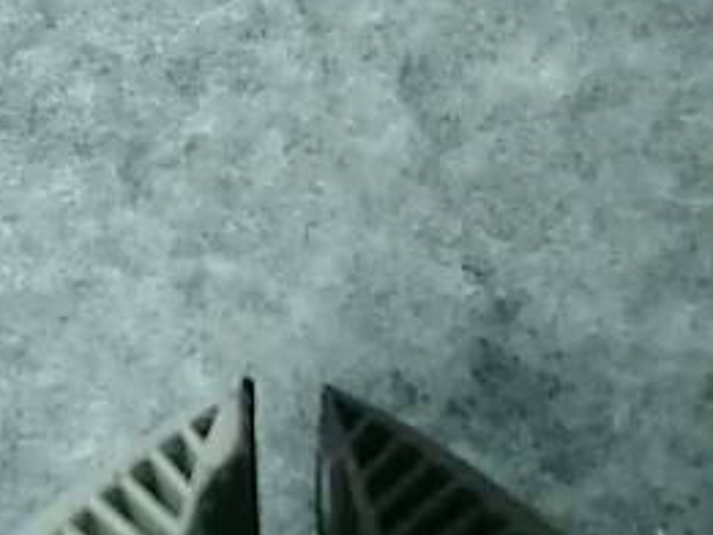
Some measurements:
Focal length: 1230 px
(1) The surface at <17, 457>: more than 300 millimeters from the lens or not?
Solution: Nope
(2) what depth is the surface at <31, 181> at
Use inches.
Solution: 6.4 inches
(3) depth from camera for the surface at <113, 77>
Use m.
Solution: 0.162 meters
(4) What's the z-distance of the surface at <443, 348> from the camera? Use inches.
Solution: 6.0 inches
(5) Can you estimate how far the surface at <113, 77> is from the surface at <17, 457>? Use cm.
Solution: 5.0 centimeters
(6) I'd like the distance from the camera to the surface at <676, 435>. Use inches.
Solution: 5.8 inches
